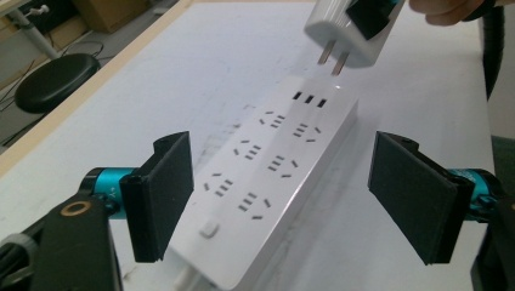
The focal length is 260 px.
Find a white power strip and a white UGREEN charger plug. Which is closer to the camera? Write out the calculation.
White power strip: pixel (256, 181), depth ≈ 22.1 cm
White UGREEN charger plug: pixel (349, 24), depth ≈ 14.8 cm
Compare the depths: 14.8 < 22.1
Closer: white UGREEN charger plug
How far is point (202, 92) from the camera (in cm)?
36.0
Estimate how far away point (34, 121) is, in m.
1.575
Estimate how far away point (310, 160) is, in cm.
22.5
